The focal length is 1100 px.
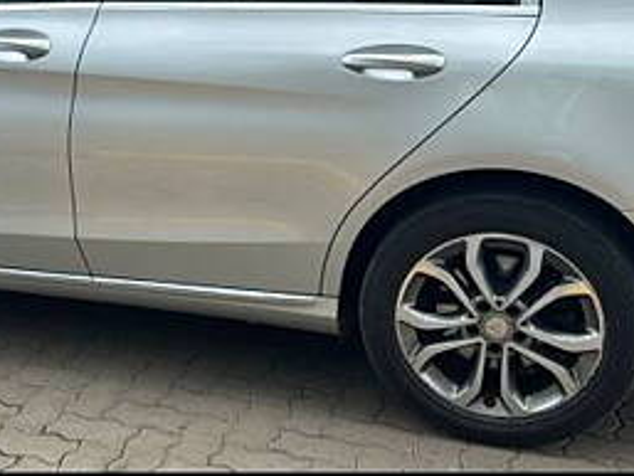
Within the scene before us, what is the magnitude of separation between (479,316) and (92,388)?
44.7 inches

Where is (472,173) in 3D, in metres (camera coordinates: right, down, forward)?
(0.38, -0.16, 2.78)

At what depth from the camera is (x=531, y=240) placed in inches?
109

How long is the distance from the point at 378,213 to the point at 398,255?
116mm

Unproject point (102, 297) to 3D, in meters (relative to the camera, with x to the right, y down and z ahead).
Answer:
(-0.62, 0.17, 3.17)

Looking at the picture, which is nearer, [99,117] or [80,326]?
[99,117]

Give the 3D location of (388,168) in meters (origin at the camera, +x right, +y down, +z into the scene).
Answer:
(0.18, -0.17, 2.77)

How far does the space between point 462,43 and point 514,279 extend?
603 mm

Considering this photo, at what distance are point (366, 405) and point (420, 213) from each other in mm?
658

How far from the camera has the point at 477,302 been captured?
2.86 meters

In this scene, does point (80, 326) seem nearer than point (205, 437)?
No

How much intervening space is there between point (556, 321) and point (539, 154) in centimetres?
46

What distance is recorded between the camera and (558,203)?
2.76 meters

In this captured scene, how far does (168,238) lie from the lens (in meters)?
2.99

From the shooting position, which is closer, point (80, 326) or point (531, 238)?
point (531, 238)

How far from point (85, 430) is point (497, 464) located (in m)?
1.08

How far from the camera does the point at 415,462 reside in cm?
294

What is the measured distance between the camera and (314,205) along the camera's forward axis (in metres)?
2.87

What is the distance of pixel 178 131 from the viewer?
2.87m

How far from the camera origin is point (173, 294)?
3.08 meters

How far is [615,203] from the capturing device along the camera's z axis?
8.87 ft
